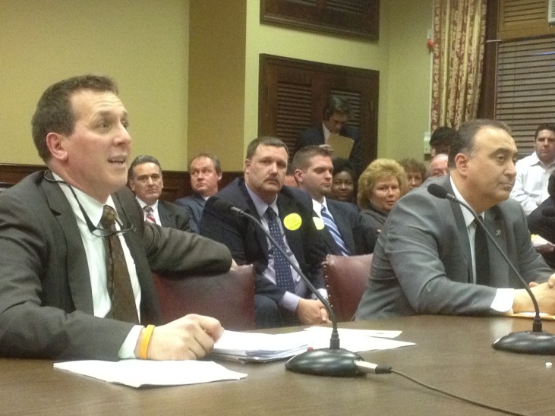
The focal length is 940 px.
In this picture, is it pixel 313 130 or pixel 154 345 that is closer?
pixel 154 345

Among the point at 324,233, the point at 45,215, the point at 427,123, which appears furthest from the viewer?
the point at 427,123

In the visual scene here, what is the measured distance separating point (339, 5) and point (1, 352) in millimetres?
6119

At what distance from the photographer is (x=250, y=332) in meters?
2.01

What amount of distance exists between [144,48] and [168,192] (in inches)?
42.4

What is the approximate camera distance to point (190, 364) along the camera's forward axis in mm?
1597

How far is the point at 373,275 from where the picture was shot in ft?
8.93

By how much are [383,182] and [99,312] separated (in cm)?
353

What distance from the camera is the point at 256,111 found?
693cm

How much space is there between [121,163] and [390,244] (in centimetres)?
88

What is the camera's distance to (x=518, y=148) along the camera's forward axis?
23.3 ft

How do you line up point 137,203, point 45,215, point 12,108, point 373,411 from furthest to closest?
point 12,108
point 137,203
point 45,215
point 373,411

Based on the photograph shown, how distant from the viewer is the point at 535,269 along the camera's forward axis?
118 inches

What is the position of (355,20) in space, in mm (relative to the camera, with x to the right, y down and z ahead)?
(624, -1498, 7570)

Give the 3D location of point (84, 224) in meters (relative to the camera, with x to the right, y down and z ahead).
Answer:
(-0.43, 0.04, 2.10)

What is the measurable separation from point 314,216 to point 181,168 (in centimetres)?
321

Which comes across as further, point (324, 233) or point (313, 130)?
point (313, 130)

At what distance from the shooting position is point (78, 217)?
2.11 meters

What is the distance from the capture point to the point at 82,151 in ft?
7.03

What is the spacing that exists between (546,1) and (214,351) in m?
5.90

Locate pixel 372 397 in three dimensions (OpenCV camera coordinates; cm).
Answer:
(14, 28, 138)

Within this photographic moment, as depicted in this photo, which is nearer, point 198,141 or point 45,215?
point 45,215

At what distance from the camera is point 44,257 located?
196 cm
